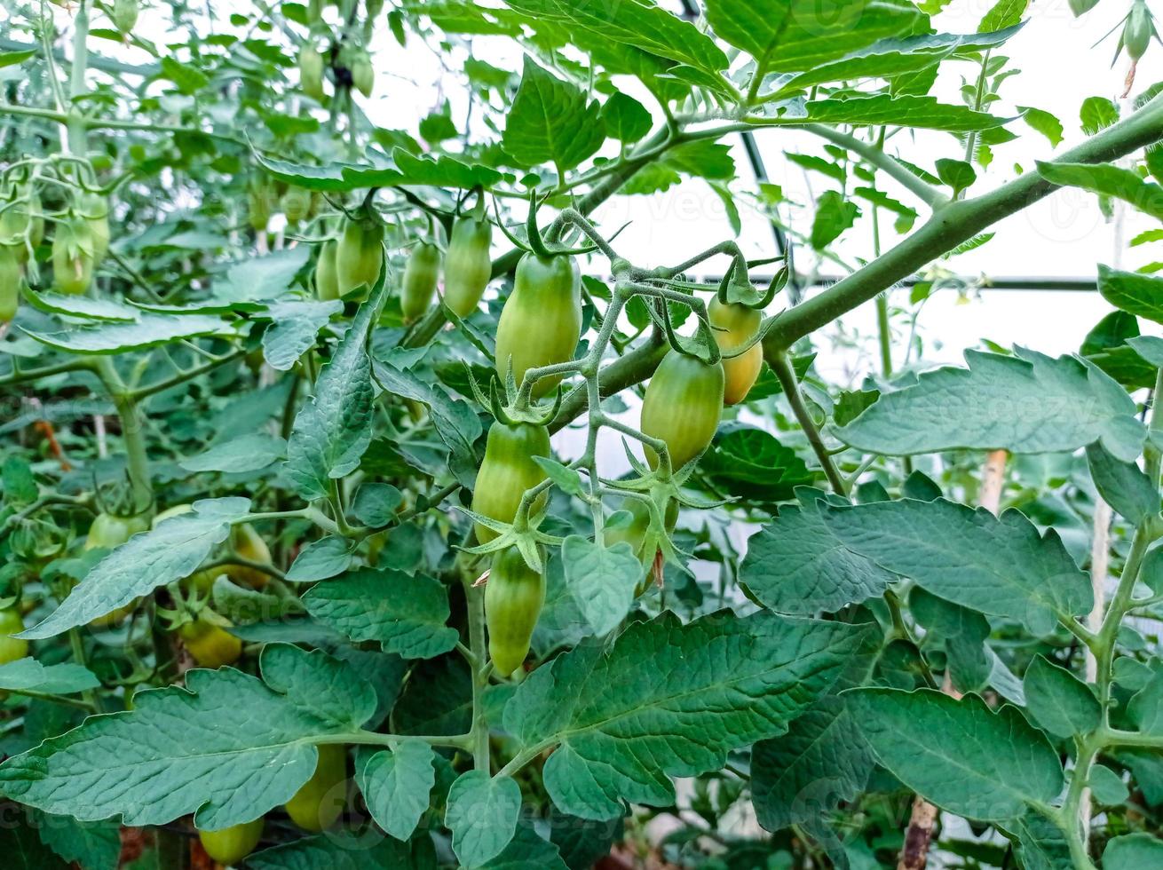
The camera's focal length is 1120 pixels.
| the green tomato at x=540, y=318 depth (from camera) (mm) | 334 |
| estimated depth of the green leaf at x=668, y=704 (mm) | 321 |
| distance from the green tomato at x=540, y=318 to the point at x=303, y=719 (mm) | 150 |
| the point at x=936, y=727 range from camera (mm) | 319 |
| camera depth of the point at x=303, y=719 (mm) | 360 |
| the point at x=334, y=420 depth value (mm) | 381 |
| distance the green leaf at x=668, y=704 to the point at x=321, y=718 (mm) | 117 |
| distance from camera to the point at x=321, y=718 (mm) | 363 |
